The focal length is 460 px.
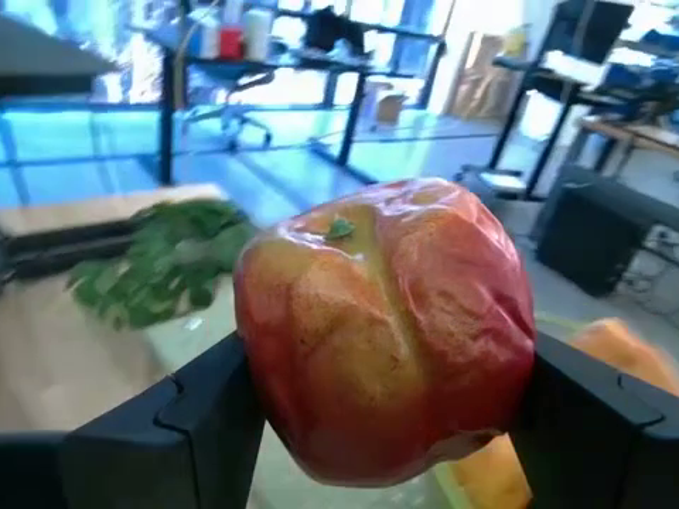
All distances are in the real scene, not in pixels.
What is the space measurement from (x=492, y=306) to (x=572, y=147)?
131.45 inches

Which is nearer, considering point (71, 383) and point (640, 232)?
point (71, 383)

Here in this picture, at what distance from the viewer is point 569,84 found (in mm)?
2921

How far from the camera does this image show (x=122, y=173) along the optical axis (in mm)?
2656

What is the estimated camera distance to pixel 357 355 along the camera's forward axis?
7.4cm

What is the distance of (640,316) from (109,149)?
128.62 inches

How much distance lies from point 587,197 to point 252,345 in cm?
276.9

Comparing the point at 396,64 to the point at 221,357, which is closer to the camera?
the point at 221,357

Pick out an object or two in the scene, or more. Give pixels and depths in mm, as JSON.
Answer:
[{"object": "red apple", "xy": [385, 332], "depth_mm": 75}]

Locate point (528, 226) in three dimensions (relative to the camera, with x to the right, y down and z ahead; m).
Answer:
(1.268, -0.185, 3.045)

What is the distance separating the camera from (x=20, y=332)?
0.468 m

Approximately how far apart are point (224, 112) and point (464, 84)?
2.845 meters

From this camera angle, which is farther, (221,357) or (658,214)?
(658,214)

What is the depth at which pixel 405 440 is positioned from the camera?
7.7 cm

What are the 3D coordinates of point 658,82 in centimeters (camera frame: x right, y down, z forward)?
(204.1, -109.9, 287.1)

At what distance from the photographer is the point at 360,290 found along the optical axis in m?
0.076

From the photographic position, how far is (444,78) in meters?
5.007

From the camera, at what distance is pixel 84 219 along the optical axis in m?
0.654
